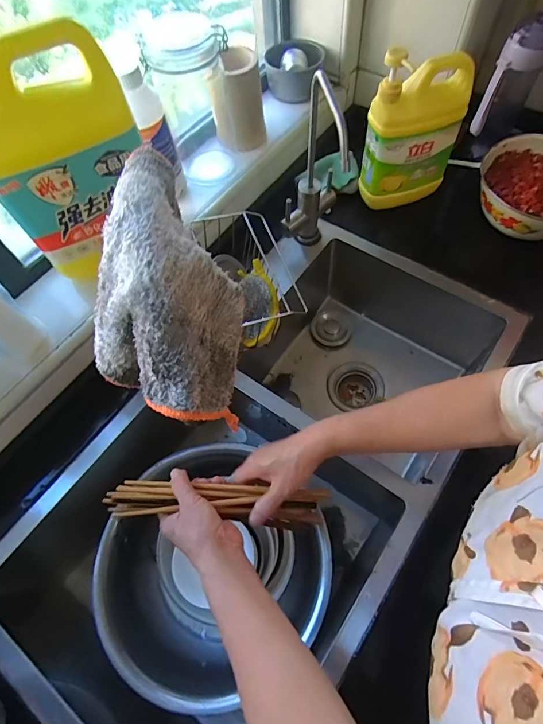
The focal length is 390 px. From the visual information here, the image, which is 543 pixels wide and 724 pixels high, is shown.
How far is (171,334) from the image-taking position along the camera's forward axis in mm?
255

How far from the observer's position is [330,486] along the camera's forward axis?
0.700m

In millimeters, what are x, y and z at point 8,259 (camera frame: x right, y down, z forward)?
(-360, -142, 550)

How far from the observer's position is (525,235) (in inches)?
24.80

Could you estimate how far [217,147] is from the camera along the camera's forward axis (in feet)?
2.291

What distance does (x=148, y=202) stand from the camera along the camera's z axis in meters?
0.267

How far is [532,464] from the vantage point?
32.4 centimetres

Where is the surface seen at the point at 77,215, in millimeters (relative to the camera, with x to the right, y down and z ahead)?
(-234, -178, 481)

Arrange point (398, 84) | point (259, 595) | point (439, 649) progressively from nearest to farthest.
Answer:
point (439, 649) → point (259, 595) → point (398, 84)

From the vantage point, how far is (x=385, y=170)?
629 mm

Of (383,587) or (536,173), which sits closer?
(383,587)

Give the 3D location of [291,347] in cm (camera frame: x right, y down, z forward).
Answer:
(4.3, -3.0, 79.7)

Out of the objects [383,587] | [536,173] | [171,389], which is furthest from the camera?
[536,173]

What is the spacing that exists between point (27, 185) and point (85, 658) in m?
0.614

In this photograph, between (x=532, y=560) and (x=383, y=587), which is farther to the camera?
(x=383, y=587)

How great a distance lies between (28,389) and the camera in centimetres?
53.4

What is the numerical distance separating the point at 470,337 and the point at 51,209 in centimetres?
67.6

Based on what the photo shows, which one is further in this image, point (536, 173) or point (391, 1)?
point (391, 1)

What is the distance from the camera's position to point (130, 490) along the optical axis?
0.464 m

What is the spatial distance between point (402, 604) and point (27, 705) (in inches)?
17.31

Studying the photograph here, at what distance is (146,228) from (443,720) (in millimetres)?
405

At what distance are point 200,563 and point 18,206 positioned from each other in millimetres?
434

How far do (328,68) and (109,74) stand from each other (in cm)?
49.5
